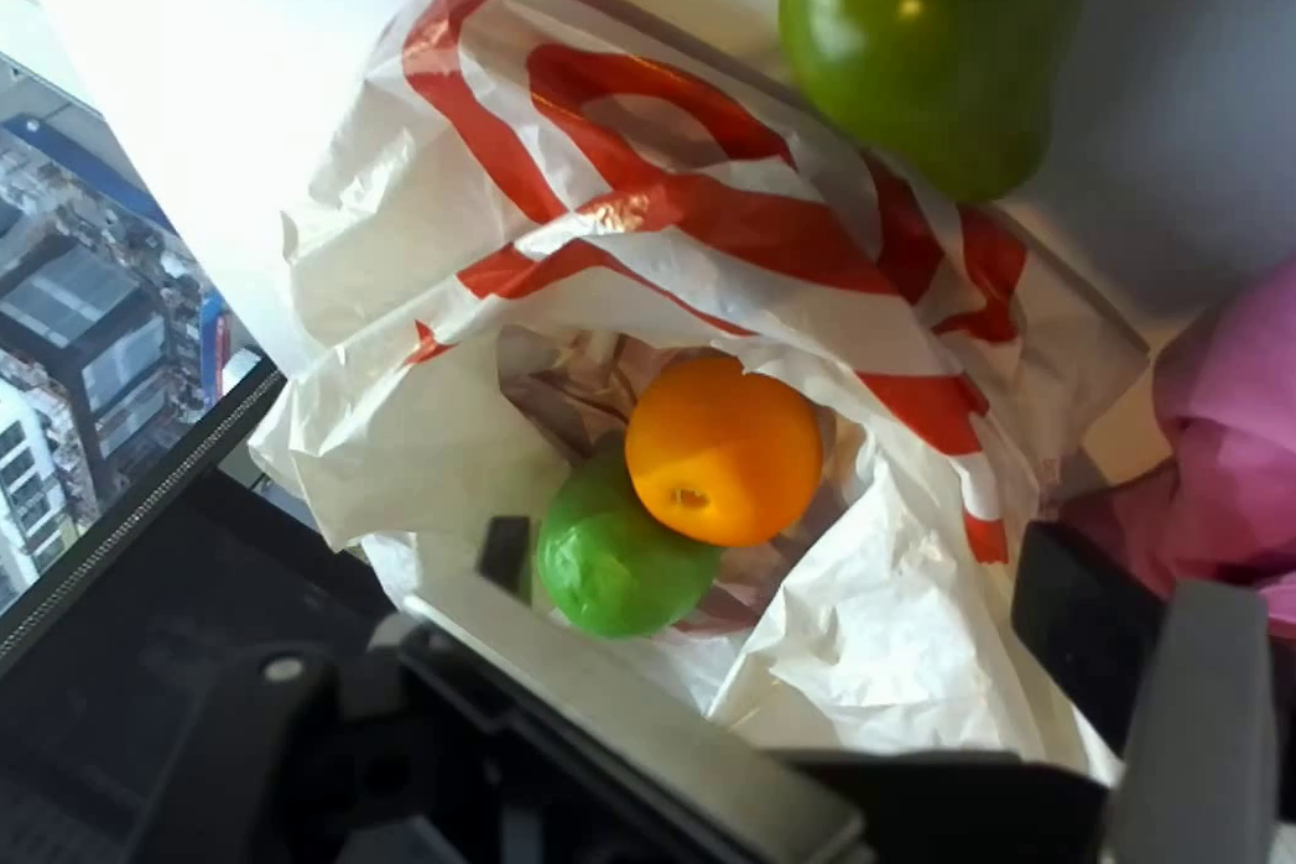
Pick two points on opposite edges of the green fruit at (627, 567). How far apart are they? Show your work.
Real size ~ 7.3 cm
Edge pixels: (558, 491), (677, 621)
Apparent size = sqrt((677 - 558)**2 + (621 - 491)**2) = 176 px
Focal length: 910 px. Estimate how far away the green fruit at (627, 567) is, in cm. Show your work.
Distance = focal length * real size / apparent size = 910 * 7.3 / 176 = 37.7 cm
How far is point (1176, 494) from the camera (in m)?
0.284
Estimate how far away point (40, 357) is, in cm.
368.9
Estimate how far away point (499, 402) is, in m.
0.358
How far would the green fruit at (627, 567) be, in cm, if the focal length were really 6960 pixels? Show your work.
Distance = focal length * real size / apparent size = 6960 * 7.3 / 176 = 288.7 cm
